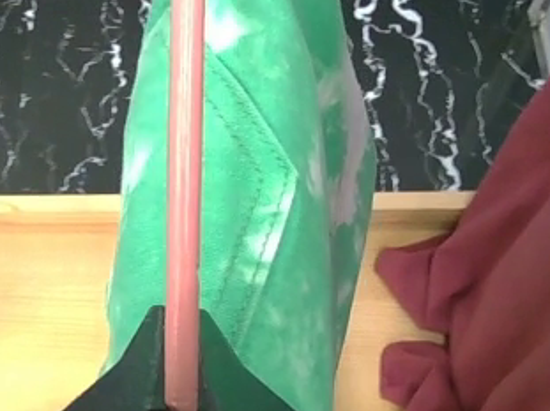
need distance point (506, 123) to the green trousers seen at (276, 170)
54.1 cm
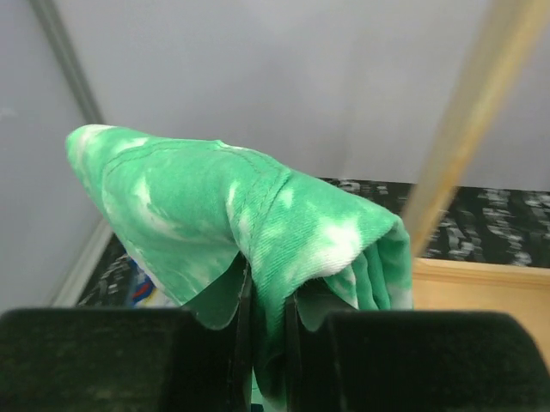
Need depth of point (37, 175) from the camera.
60.3 cm
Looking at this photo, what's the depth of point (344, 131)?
72.6 cm
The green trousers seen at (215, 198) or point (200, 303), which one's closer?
point (200, 303)
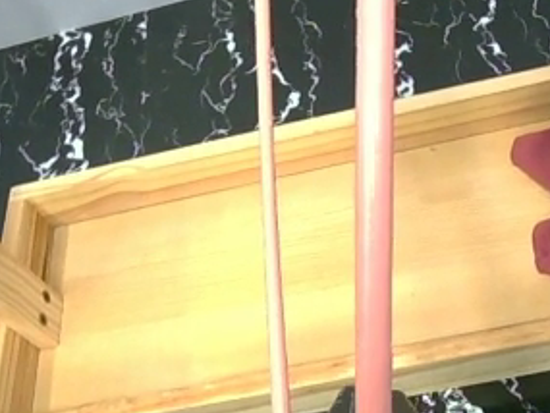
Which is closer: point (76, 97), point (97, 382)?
point (97, 382)
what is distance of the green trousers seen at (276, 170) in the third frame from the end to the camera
18.2 cm
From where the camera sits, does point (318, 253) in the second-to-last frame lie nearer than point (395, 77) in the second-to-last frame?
yes
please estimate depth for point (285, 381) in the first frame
16.7 cm
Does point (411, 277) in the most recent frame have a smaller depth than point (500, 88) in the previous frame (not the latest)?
no
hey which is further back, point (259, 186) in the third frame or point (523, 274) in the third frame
point (259, 186) in the third frame
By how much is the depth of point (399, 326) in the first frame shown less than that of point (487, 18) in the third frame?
13.9 cm
